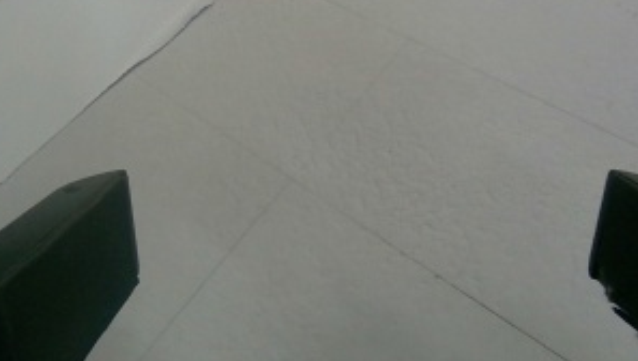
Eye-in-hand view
The distance between the camera and the paper seen at x=35, y=63 comes out to 9.4 in.
As the crow flies, the paper seen at x=35, y=63 to the point at x=235, y=331 is 7.0 in.
From the viewpoint of this photo, the point at x=179, y=267 is 7.2 in away.
For the point at x=198, y=69 versus the point at x=235, y=331, the deeper object is the point at x=198, y=69.
The picture puts the point at x=512, y=170 at a depth of 7.4 in.
Depth-wise, of the point at x=278, y=140 and the point at x=331, y=282, the nearer is the point at x=331, y=282.
In the real scene, the point at x=512, y=170 and the point at x=278, y=140 are separated by 3.9 in, point to point.
